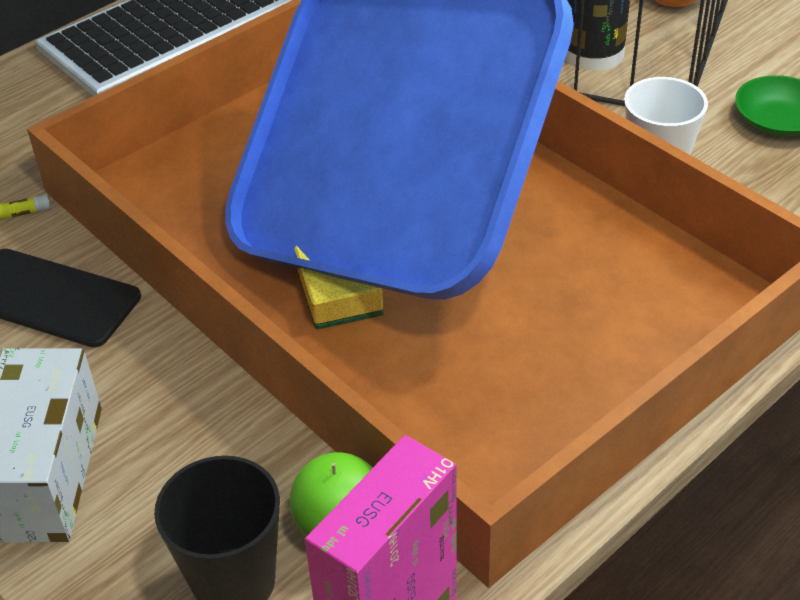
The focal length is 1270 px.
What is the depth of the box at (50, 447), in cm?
95.4
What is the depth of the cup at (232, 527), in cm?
83.6
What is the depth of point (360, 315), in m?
1.071
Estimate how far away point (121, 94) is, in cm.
120.2
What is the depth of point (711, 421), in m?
0.989
